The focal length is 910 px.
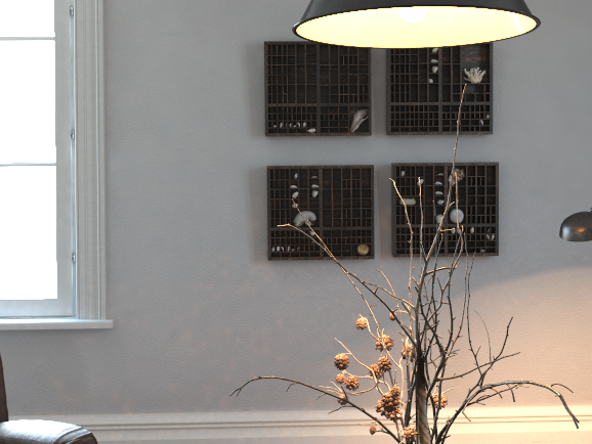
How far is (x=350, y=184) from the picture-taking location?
156 inches

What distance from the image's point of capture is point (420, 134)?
396cm

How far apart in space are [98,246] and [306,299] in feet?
3.08

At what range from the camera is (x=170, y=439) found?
402 centimetres

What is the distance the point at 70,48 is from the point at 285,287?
1430mm

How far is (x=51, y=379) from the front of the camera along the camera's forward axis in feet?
13.3

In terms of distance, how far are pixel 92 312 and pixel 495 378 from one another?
1.81m

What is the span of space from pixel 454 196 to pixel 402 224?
271 mm

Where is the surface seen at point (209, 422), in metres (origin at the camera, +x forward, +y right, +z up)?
(4.04, -0.38, -0.88)

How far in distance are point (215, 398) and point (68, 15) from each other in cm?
182

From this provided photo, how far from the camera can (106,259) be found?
158 inches

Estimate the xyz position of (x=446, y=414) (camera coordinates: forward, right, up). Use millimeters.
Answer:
(4052, 667, -856)

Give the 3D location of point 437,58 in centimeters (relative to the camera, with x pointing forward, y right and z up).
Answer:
(395, 62, 72)

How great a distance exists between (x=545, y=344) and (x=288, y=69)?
168 cm

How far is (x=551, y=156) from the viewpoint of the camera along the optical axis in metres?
4.03

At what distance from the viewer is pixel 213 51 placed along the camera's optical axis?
4.00 meters

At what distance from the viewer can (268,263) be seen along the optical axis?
404 cm

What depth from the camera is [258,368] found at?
4054 millimetres
